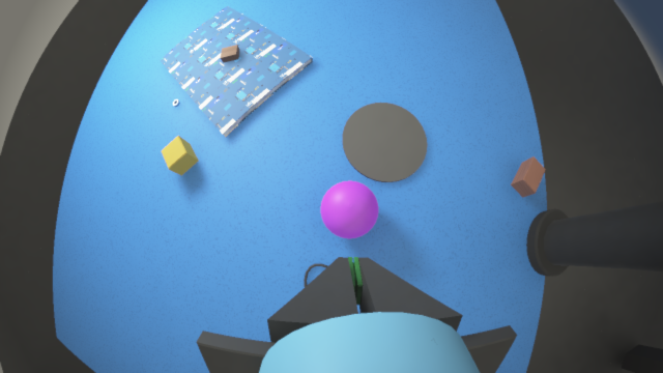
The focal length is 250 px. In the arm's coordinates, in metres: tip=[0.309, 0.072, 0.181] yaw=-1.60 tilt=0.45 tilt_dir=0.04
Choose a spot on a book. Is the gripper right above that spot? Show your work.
Book: at (237, 78)
Going straight down, the gripper lands at: (346, 254)
Gap right in the image: about -0.151 m
Gap up in the image: about 0.223 m
Image right, in the arm's axes = (cos(yaw), sin(yaw)) = (cos(-1.60), sin(-1.60)) = (-0.029, -1.000)
Image up, in the arm's axes = (-sin(yaw), cos(yaw)) = (1.000, -0.029)
Move = gap right * image right + gap up * image up = -0.151 * (-0.029, -1.000) + 0.223 * (1.000, -0.029) = (0.227, 0.145) m
Target = tip + move = (0.309, 0.072) + (0.227, 0.145) = (0.536, 0.217) m
Distance to move = sqrt(0.227^2 + 0.145^2) = 0.269 m
Lined up (within 0.02 m)? 0.269 >= 0.02, so no
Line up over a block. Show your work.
Block: at (179, 155)
Going straight down, the gripper lands at: (346, 254)
Gap right in the image: about -0.200 m
Gap up in the image: about 0.102 m
Image right, in the arm's axes = (cos(yaw), sin(yaw)) = (cos(-1.60), sin(-1.60)) = (-0.029, -1.000)
Image up, in the arm's axes = (-sin(yaw), cos(yaw)) = (1.000, -0.029)
Move = gap right * image right + gap up * image up = -0.200 * (-0.029, -1.000) + 0.102 * (1.000, -0.029) = (0.108, 0.197) m
Target = tip + move = (0.309, 0.072) + (0.108, 0.197) = (0.417, 0.269) m
Distance to move = sqrt(0.108^2 + 0.197^2) = 0.225 m
Lined up already (within 0.02 m)? 0.225 >= 0.02, so no
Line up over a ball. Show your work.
Ball: at (349, 209)
Going straight down, the gripper lands at: (346, 254)
Gap right in the image: about 0.001 m
Gap up in the image: about 0.041 m
Image right, in the arm's axes = (cos(yaw), sin(yaw)) = (cos(-1.60), sin(-1.60)) = (-0.029, -1.000)
Image up, in the arm's axes = (-sin(yaw), cos(yaw)) = (1.000, -0.029)
Move = gap right * image right + gap up * image up = 0.001 * (-0.029, -1.000) + 0.041 * (1.000, -0.029) = (0.041, -0.002) m
Target = tip + move = (0.309, 0.072) + (0.041, -0.002) = (0.350, 0.070) m
Distance to move = sqrt(0.041^2 + (-0.002)^2) = 0.041 m
Lined up already (within 0.02 m)? 0.041 >= 0.02, so no
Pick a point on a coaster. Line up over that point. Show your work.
Coaster: at (384, 142)
Going straight down, the gripper lands at: (346, 254)
Gap right in the image: about 0.042 m
Gap up in the image: about 0.127 m
Image right, in the arm's axes = (cos(yaw), sin(yaw)) = (cos(-1.60), sin(-1.60)) = (-0.029, -1.000)
Image up, in the arm's axes = (-sin(yaw), cos(yaw)) = (1.000, -0.029)
Move = gap right * image right + gap up * image up = 0.042 * (-0.029, -1.000) + 0.127 * (1.000, -0.029) = (0.126, -0.046) m
Target = tip + move = (0.309, 0.072) + (0.126, -0.046) = (0.435, 0.026) m
Distance to move = sqrt(0.126^2 + (-0.046)^2) = 0.134 m
Lined up already (within 0.02 m)? 0.134 >= 0.02, so no
